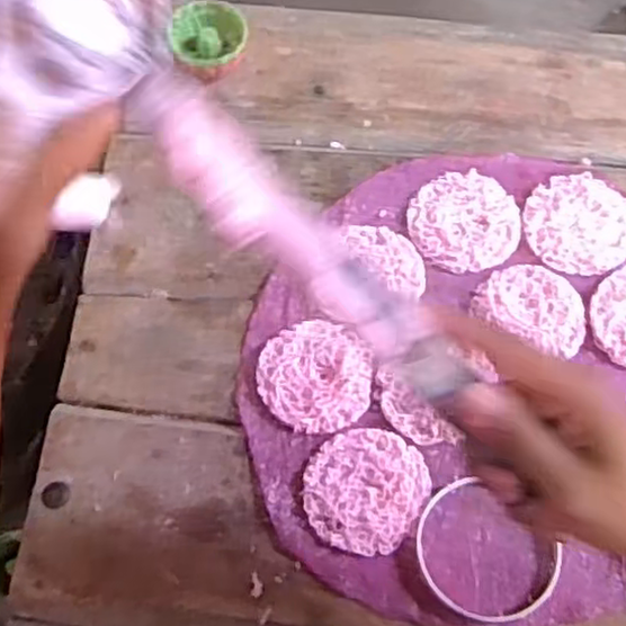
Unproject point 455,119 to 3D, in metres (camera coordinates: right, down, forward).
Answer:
(0.115, -0.155, 0.639)

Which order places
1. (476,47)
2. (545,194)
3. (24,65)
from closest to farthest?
(24,65), (545,194), (476,47)

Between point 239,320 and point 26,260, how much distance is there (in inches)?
8.55

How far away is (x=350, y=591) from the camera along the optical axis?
482mm

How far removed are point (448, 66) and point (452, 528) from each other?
1.231 ft

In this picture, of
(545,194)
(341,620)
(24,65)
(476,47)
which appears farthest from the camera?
(476,47)

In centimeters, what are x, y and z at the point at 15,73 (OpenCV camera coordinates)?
(-11.1, -8.9, 30.0)

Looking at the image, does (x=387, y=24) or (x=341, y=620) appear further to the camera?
(x=387, y=24)

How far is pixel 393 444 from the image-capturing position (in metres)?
0.517

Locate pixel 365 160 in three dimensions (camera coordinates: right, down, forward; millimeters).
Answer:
(41, -119, 621)

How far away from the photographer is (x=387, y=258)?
1.886ft

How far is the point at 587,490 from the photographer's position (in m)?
0.316

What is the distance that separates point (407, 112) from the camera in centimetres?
64.4

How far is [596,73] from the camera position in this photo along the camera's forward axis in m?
0.642

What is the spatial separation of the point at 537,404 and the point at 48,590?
337 millimetres

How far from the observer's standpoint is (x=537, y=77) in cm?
65.0

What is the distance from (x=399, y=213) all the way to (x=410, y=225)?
0.57 inches

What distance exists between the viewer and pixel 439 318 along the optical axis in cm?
32.4

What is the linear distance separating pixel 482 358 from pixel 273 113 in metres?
0.375

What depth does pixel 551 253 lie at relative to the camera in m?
0.578

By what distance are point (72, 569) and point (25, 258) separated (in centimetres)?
22.8

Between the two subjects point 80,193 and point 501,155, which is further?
point 501,155

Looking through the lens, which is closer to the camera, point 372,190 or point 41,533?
point 41,533
